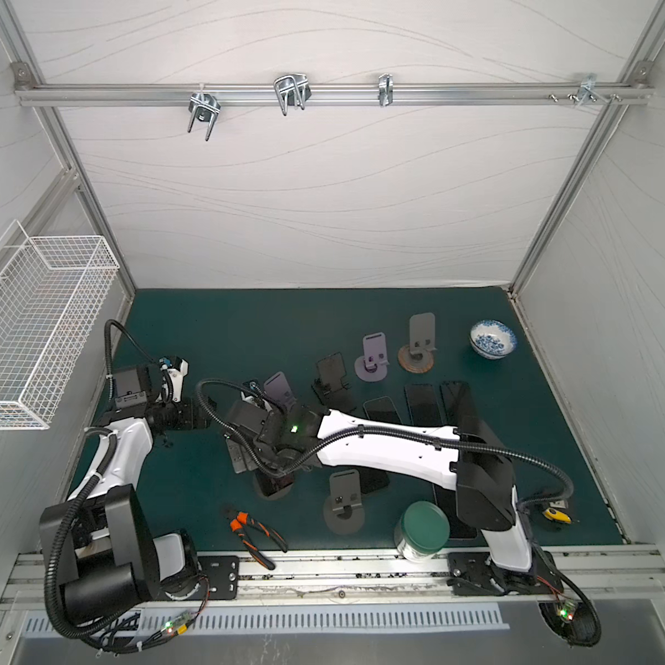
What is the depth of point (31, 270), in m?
0.783
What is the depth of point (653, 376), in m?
0.790
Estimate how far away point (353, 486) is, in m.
0.767
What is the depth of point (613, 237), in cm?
89.7
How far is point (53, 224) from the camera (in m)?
0.845
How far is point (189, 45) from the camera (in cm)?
78.5
